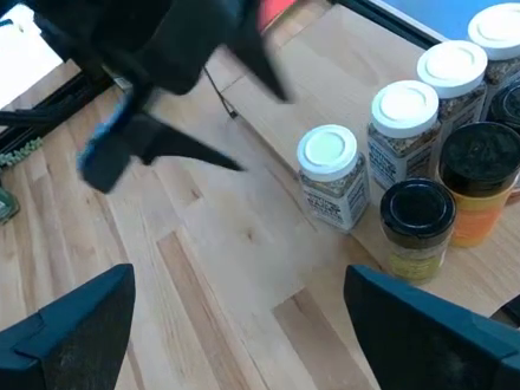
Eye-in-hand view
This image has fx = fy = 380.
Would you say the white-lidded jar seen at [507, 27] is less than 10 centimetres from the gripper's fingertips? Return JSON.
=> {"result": false}
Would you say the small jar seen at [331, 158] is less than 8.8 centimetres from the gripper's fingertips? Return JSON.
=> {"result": false}
